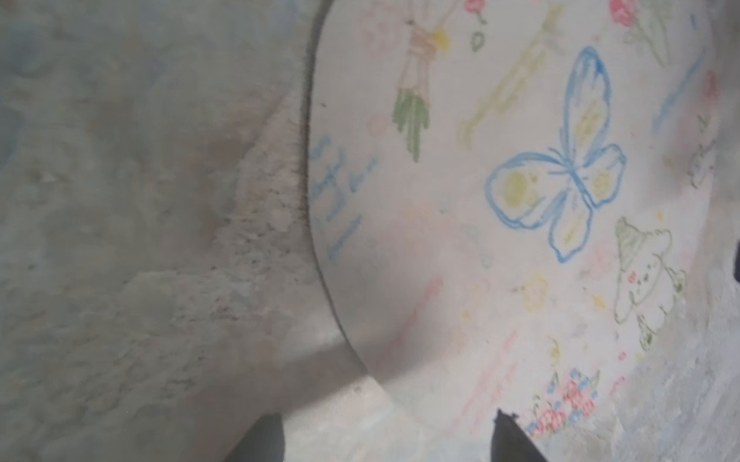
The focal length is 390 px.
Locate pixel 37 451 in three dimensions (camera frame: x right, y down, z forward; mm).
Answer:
(-62, 38, 81)

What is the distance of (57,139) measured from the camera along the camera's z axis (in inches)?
2.74

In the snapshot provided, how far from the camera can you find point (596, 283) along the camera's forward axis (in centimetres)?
14.1

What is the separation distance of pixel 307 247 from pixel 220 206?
21mm

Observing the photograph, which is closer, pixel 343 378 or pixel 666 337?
pixel 343 378

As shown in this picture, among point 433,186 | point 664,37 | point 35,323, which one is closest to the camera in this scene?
point 35,323

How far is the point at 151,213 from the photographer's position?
3.08 inches

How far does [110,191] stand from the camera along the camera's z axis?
7.5 centimetres

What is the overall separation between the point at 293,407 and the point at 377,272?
0.036 meters

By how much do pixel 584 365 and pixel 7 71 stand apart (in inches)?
7.02

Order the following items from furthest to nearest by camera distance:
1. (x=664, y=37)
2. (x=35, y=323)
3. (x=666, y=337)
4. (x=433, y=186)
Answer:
1. (x=666, y=337)
2. (x=664, y=37)
3. (x=433, y=186)
4. (x=35, y=323)

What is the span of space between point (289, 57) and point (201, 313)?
0.176ft

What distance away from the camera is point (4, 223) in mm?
70

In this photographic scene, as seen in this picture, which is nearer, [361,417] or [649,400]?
[361,417]

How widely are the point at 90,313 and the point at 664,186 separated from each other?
183mm

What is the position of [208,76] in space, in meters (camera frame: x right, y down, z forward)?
(-0.031, -0.028, 0.076)

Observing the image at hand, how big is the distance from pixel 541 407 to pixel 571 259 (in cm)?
5.1

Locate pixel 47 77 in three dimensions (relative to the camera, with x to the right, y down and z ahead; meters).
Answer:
(-0.053, -0.024, 0.067)

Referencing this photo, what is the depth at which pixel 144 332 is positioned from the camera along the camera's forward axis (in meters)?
0.083

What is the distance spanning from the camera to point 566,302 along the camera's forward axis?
0.448 feet

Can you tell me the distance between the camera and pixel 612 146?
0.422ft

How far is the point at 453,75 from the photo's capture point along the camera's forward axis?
98mm

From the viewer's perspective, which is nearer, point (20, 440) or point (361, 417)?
point (20, 440)
